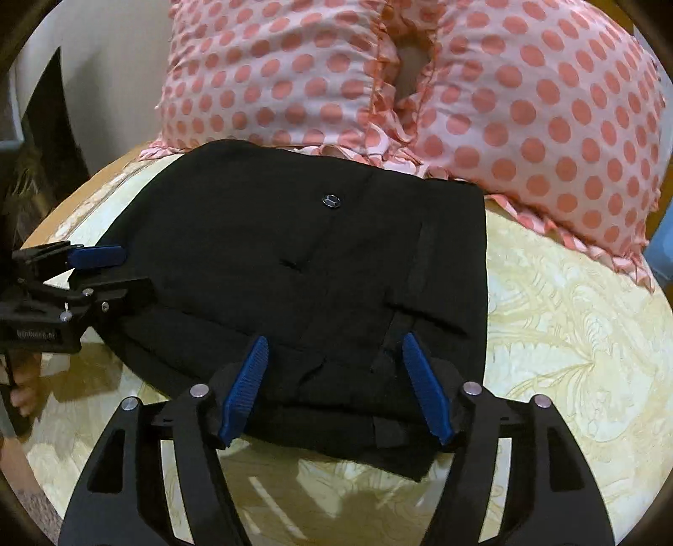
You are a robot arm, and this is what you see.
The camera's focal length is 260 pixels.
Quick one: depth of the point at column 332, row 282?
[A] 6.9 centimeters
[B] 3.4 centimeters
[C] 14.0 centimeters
C
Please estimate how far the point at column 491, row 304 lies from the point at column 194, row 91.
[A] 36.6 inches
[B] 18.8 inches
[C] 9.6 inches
B
